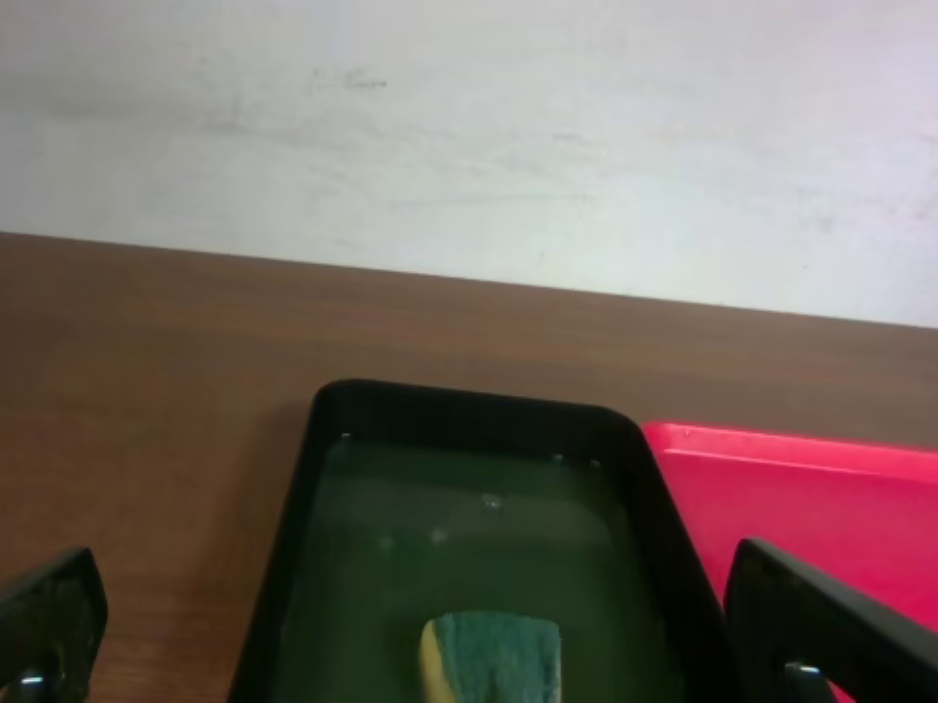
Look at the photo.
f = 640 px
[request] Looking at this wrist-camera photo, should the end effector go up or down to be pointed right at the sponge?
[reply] down
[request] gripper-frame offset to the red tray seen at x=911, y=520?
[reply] right 30.1cm, down 19.0cm, forward 23.1cm
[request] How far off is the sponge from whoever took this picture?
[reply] 23.9cm
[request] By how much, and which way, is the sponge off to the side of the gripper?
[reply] right 2.7cm
